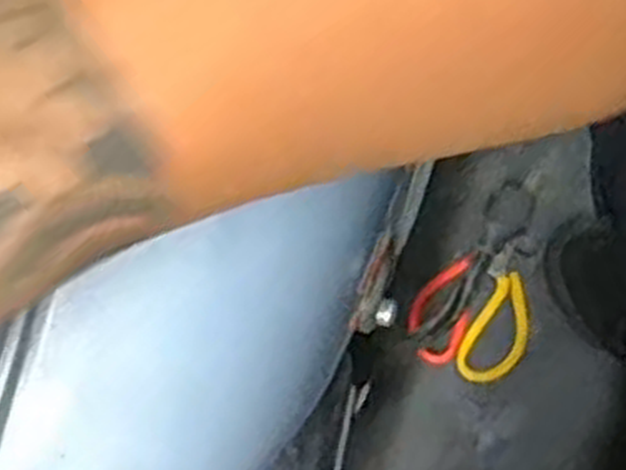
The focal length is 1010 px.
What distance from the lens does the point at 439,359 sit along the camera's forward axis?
3.042 feet

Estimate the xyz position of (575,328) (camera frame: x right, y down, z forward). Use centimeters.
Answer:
(23.9, 8.5, 89.1)

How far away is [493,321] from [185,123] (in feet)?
2.475

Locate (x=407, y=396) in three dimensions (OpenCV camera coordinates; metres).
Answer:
(0.090, 0.150, 0.931)

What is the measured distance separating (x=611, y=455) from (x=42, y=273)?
2.485 ft

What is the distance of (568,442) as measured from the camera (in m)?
0.881

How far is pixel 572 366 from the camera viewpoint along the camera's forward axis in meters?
0.892

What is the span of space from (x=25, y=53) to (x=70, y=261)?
0.040 m

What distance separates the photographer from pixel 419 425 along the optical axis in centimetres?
92.4

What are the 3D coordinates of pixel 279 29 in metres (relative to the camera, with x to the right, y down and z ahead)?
(-0.006, -0.042, 0.212)

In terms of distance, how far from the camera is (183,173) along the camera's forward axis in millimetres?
207

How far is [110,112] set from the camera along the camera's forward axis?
0.647 feet

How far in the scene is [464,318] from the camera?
36.47 inches

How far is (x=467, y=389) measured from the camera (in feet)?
3.027

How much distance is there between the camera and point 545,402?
0.897 m

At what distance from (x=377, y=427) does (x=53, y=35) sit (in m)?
0.765

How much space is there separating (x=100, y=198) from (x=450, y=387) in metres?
0.760
